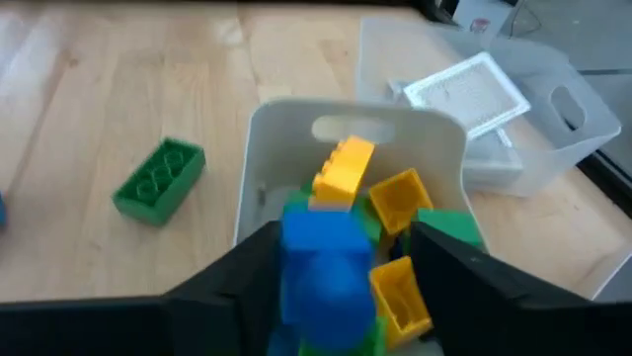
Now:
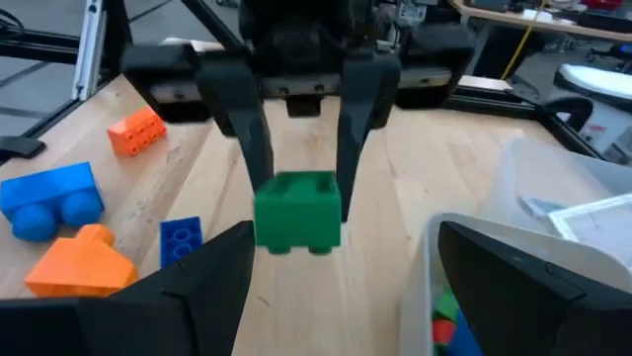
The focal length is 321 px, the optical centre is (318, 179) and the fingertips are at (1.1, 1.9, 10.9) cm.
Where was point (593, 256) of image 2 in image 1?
[433, 119]
